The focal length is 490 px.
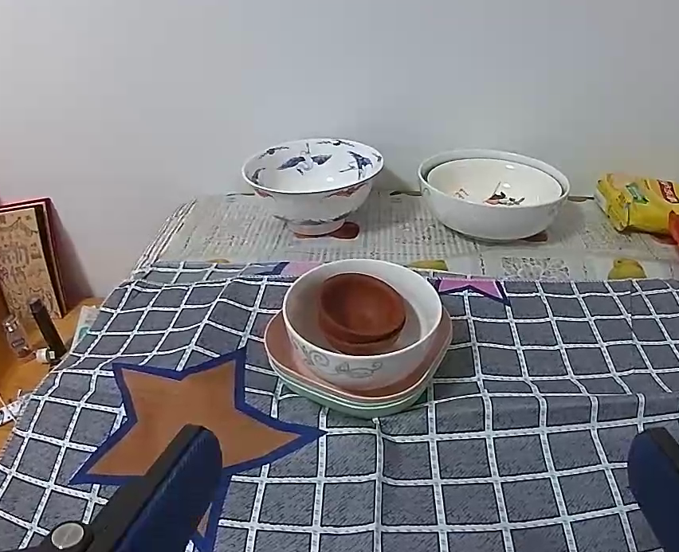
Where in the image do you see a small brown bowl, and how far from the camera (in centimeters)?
(360, 307), 40.9 centimeters

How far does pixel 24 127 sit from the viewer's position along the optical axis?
0.713 metres

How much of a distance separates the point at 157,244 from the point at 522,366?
0.481 metres

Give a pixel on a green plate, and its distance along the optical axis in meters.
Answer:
[353,401], 0.352 meters

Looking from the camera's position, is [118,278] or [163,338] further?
[118,278]

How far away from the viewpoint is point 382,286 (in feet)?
1.353

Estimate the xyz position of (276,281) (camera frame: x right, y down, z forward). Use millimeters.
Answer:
(-67, 6, 520)

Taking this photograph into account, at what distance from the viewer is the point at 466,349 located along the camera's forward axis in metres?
0.428

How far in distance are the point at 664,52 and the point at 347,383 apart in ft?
2.201

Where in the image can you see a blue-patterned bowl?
(312, 183)

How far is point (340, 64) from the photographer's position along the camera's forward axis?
25.34 inches

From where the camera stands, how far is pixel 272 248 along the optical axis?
60.1 cm

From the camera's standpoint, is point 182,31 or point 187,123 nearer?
point 182,31

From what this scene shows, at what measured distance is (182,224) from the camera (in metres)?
0.671

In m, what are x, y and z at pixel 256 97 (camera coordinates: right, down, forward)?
(-0.128, -0.257, 0.677)

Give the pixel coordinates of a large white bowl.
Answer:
(492, 193)

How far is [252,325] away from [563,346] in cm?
29.9

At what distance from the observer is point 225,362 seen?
419 mm

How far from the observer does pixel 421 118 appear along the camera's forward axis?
67.3 cm

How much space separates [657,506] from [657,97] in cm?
74.7

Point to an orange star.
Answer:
(186, 415)

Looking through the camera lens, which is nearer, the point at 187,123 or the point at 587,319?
the point at 587,319
